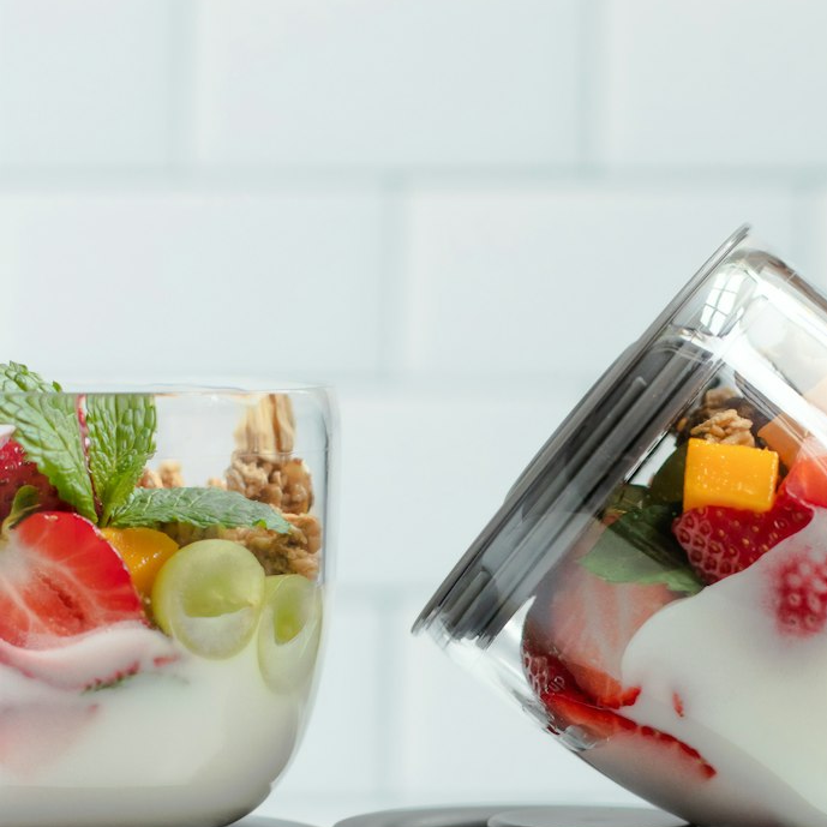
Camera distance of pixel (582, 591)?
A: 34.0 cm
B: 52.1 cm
B

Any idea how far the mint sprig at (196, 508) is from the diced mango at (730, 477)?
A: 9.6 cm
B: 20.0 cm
A

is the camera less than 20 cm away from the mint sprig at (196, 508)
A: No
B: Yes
A

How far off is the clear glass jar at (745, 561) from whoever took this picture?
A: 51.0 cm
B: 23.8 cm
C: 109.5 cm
A

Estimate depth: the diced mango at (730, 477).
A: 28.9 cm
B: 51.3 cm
B

